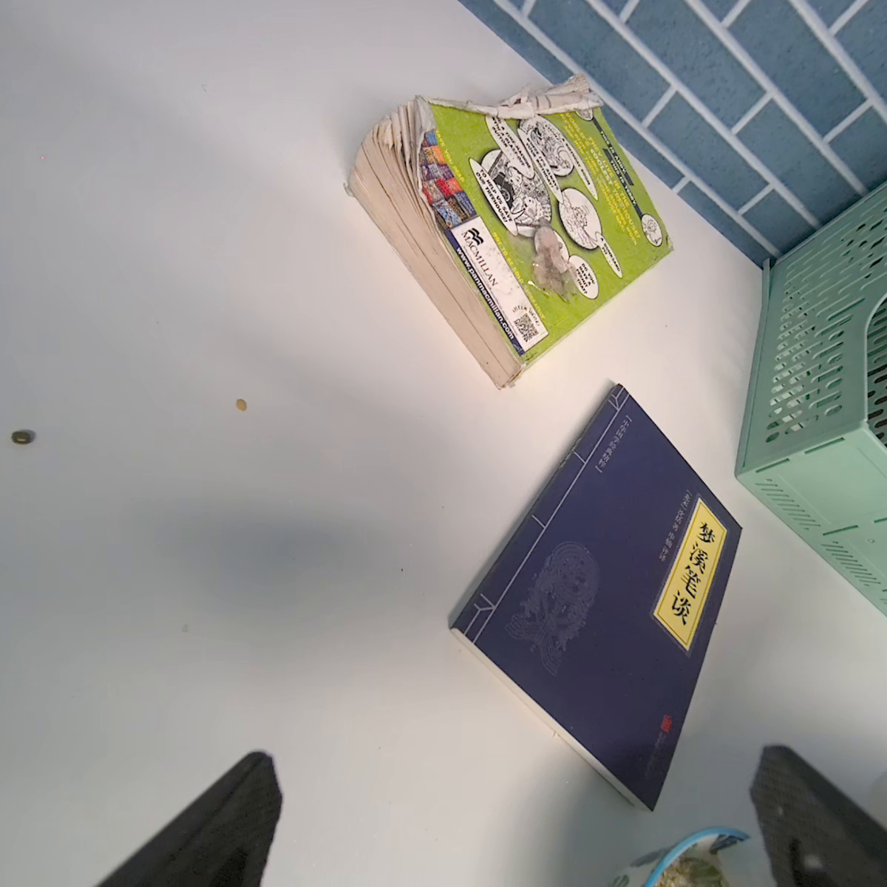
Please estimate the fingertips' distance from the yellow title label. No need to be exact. The distance separating the yellow title label from the fingertips is 9 in.
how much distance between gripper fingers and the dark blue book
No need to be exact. From the end effector fingertips to the dark blue book it is 7 in.
